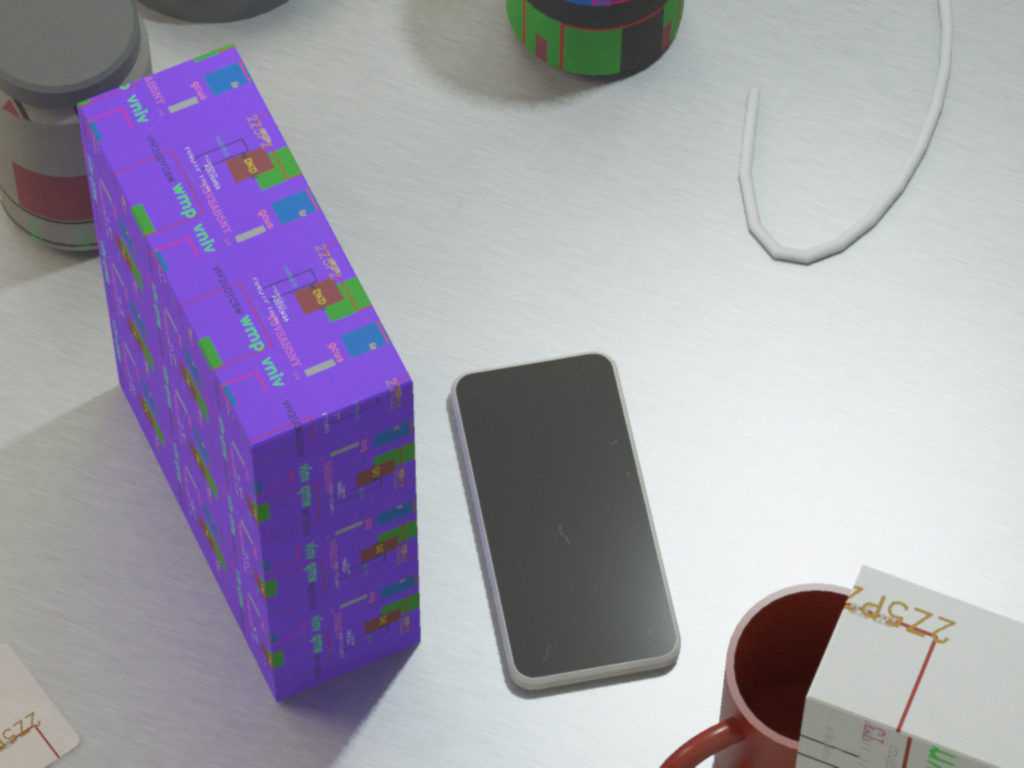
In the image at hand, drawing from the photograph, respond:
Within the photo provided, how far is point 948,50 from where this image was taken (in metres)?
1.80

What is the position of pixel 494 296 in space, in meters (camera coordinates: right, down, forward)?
(-0.007, -0.036, 1.751)

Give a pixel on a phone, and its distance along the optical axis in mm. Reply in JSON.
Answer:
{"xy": [564, 520], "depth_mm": 1692}

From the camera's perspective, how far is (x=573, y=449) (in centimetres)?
170.8

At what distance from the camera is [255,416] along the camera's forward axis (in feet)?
4.88

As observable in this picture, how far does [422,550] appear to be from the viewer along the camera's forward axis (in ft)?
5.56

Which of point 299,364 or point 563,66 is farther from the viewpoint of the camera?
point 563,66

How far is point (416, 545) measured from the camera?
1.60 m

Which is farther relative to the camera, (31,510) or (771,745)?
(31,510)

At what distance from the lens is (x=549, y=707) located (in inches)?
65.42

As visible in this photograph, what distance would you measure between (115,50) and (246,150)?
14.5 cm

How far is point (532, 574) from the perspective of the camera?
1.68m

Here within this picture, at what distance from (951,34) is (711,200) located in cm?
13.0

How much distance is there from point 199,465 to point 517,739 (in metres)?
0.17

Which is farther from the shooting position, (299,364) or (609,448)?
(609,448)

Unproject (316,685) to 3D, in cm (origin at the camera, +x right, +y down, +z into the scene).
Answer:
(-7.6, 11.6, 166.4)

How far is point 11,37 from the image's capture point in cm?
166.7

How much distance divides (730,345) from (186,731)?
0.27 meters
